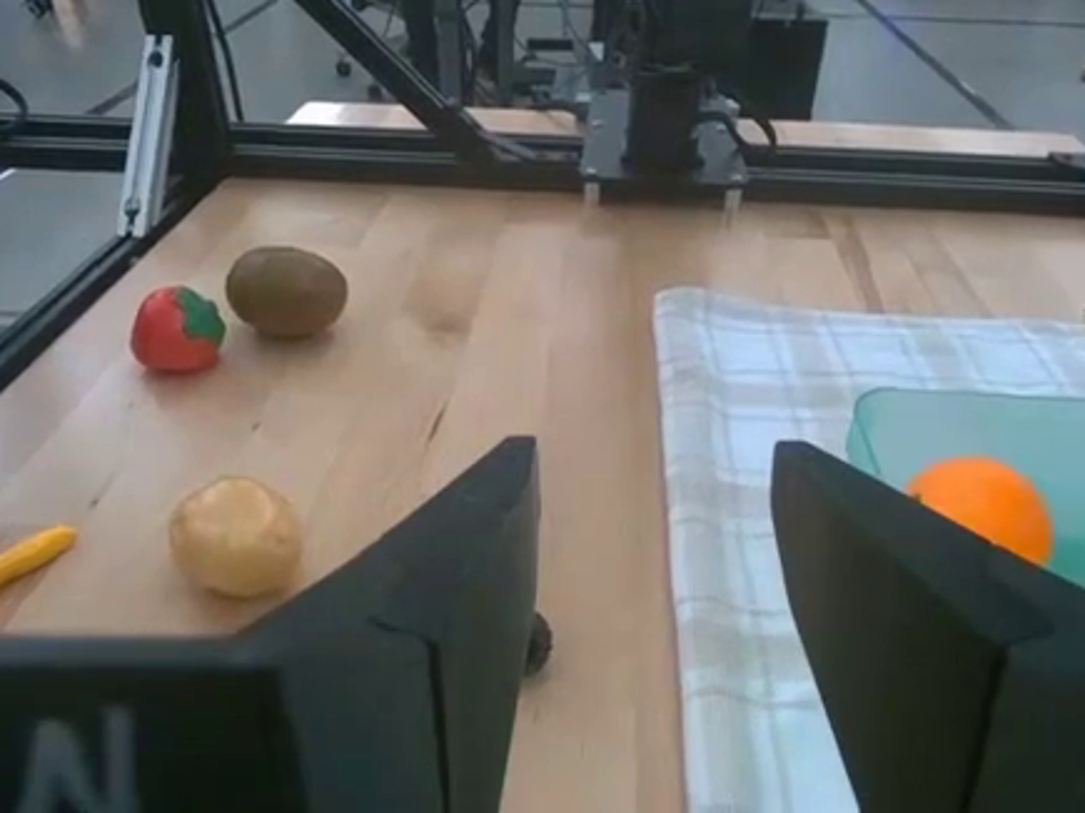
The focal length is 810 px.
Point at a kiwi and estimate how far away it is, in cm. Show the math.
Pixel: (285, 280)
Edge pixels: (225, 293), (347, 293)
Apparent size = 347 − 225 = 122 px
True size ≈ 6.5 cm
Distance from the camera = focal length × true size / apparent size = 810 × 6.5 / 122 = 43.2 cm
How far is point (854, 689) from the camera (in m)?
0.083
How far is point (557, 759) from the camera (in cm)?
27.0
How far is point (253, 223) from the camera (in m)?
0.575
